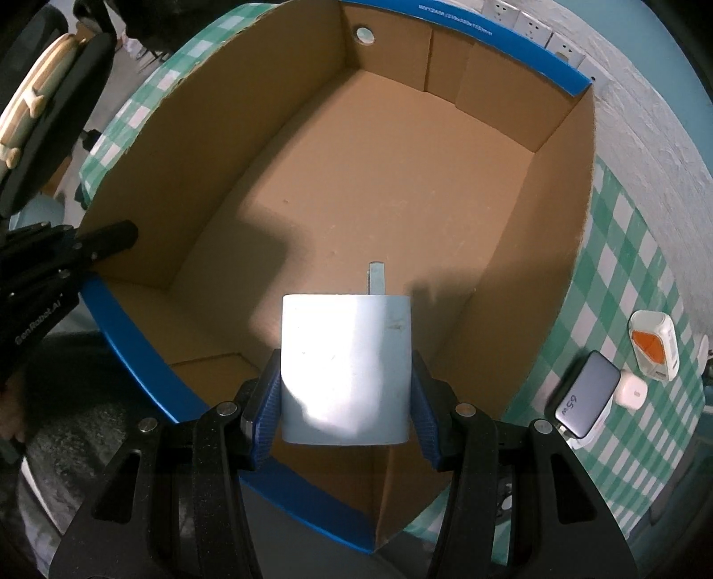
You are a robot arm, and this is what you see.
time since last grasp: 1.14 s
From where this photo was taken, how far away is pixel (546, 397)? Use mm.

177 mm

Who's farther from the camera here, the white charger at (345, 369) or pixel (333, 135)?

pixel (333, 135)

For this image, determine the depth of pixel (279, 408). Use mm.

92 mm

Tell me the distance between the camera and pixel (566, 204). Use mm.

103 mm

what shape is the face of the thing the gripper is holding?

it's roughly square with slightly rounded corners.

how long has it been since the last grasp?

it's been 1.14 s since the last grasp.

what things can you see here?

there's a cardboard box, a white block-shaped item in a black gripper, a checkered tablecloth, a few small gadgets and some wall outlets.

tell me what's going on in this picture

a black gripper is holding a white item over an open, empty cardboard box that sits on a checkered cloth.

